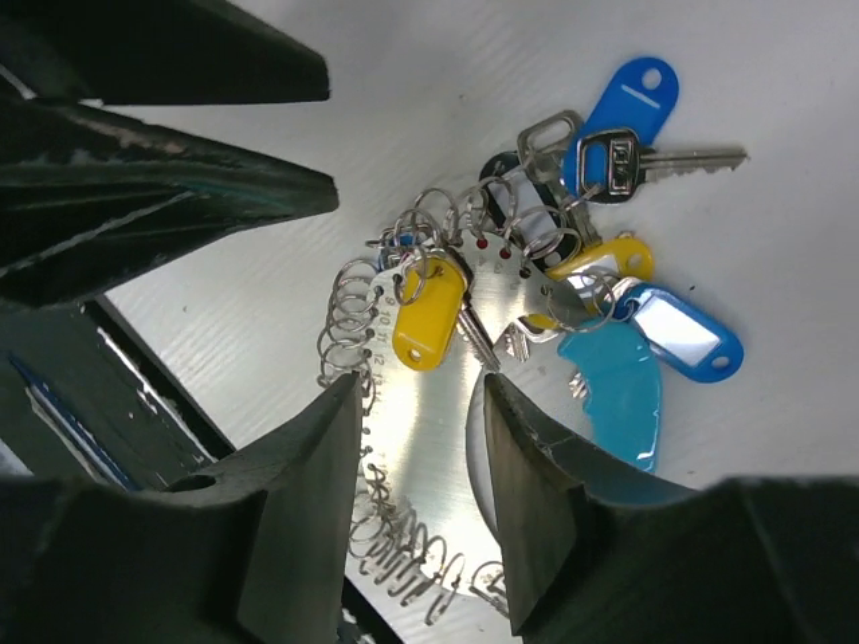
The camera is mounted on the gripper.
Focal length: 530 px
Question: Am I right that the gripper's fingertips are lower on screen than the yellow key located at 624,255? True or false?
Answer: True.

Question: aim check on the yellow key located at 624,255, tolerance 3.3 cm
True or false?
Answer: False.

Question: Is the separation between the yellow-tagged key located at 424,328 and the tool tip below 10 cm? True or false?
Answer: True.

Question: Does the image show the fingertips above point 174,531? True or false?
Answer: True.

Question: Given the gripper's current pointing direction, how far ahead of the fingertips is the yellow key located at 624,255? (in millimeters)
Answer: 51 mm.

